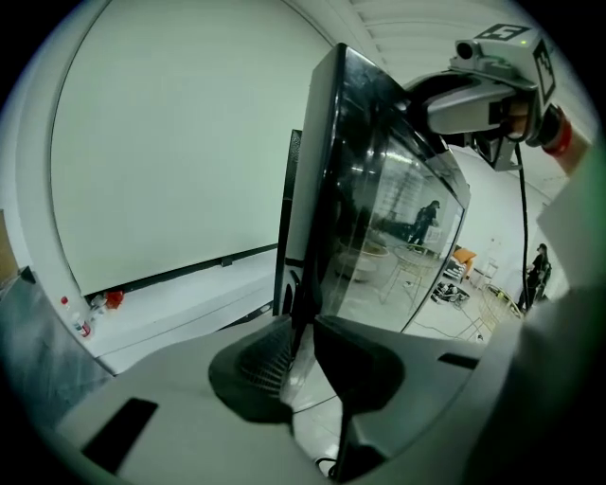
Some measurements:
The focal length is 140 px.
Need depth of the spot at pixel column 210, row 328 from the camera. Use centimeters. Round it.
approximately 73 centimeters
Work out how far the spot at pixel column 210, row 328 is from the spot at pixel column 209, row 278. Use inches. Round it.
approximately 13 inches
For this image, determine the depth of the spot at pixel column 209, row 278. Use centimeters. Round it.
approximately 81 centimeters
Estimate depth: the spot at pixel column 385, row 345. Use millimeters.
approximately 51 millimeters
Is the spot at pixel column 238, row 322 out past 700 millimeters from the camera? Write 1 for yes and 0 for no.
1
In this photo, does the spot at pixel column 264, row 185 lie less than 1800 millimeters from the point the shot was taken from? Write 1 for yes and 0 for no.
1
